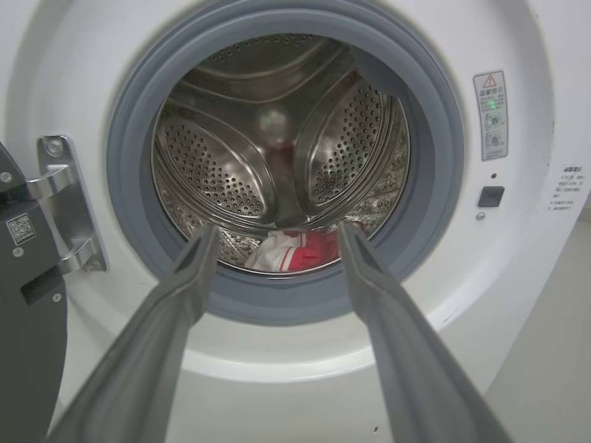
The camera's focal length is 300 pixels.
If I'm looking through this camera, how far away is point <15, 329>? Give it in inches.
8.9
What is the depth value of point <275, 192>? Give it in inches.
28.2
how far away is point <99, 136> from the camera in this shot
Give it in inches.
10.0
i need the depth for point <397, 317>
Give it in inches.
2.8
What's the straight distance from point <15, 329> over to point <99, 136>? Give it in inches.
6.7
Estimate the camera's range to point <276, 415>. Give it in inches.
17.7
